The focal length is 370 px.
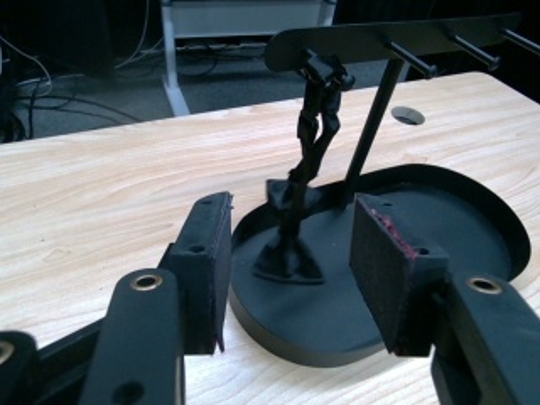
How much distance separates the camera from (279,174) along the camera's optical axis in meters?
0.419

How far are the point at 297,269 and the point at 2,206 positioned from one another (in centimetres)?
28.7

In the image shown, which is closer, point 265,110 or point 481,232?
point 481,232

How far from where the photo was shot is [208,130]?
461 millimetres

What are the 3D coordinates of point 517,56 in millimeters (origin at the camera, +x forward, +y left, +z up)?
(1053, -697, 412)

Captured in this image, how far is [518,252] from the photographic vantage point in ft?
1.173

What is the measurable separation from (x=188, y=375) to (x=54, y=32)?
5.431 ft

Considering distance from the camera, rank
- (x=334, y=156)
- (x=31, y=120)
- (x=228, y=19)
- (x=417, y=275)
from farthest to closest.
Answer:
(x=228, y=19)
(x=31, y=120)
(x=334, y=156)
(x=417, y=275)

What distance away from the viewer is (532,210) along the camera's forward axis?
426 mm

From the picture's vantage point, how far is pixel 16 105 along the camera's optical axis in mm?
1486

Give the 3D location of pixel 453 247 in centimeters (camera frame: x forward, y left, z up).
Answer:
(37.0, -18.2, -4.5)

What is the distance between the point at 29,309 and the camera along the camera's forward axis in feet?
0.902

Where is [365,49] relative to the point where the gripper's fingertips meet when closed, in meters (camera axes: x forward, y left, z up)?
(0.119, -0.055, 0.104)

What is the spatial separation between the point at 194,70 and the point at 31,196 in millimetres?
1669

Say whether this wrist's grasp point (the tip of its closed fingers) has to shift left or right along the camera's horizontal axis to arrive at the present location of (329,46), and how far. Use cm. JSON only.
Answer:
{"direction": "right", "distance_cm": 3.0}

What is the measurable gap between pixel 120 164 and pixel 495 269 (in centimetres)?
39.8

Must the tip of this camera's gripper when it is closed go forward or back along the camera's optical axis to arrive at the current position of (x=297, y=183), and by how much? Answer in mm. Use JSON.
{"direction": "forward", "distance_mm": 157}

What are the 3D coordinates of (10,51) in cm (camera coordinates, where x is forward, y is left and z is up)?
(150.7, 110.4, 64.3)

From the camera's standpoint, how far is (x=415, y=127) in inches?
20.56

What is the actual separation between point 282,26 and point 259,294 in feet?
5.450

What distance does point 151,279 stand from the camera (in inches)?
2.69

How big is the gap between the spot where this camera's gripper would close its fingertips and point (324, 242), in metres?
0.248

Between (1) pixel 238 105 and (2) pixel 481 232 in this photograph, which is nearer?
(2) pixel 481 232

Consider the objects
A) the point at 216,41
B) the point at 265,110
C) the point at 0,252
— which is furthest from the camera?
the point at 216,41

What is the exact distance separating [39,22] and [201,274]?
1.816 m

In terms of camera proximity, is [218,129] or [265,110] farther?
[265,110]

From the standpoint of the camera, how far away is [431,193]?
1.377ft
